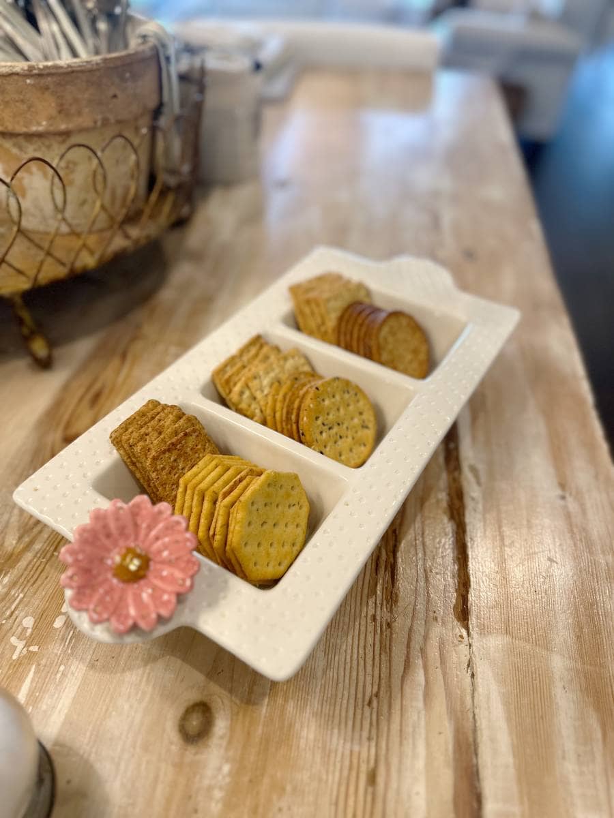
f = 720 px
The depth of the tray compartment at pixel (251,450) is 39.9 cm.
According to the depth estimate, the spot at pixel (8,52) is 46.6 cm from the camera.
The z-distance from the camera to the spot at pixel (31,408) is 48.0 cm.
